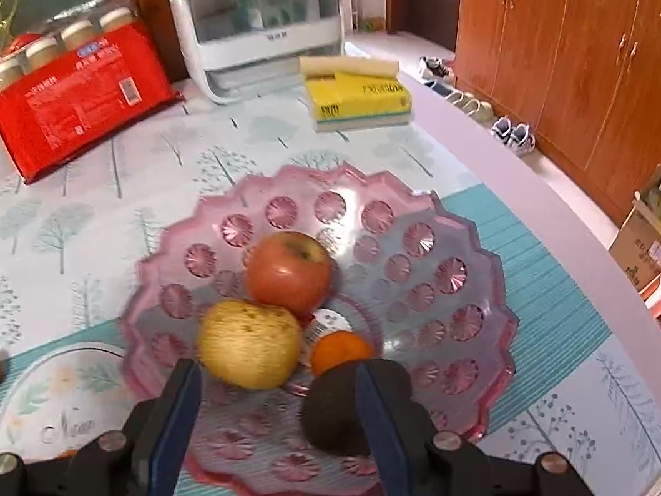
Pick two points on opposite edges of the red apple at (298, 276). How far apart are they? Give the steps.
Actual span: about 7.1 cm
Endpoints: (250, 252), (331, 292)
Span in pixels = sqrt((331 - 250)^2 + (292 - 252)^2) = 90 px
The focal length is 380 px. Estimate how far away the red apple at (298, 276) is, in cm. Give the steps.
Depth = focal length * actual span / span in pixels = 380 * 7.1 / 90 = 30.0 cm
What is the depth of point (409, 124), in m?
0.489
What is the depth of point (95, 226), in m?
0.431
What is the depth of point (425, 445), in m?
0.076
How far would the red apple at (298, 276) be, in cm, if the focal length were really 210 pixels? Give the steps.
Depth = focal length * actual span / span in pixels = 210 * 7.1 / 90 = 16.6 cm
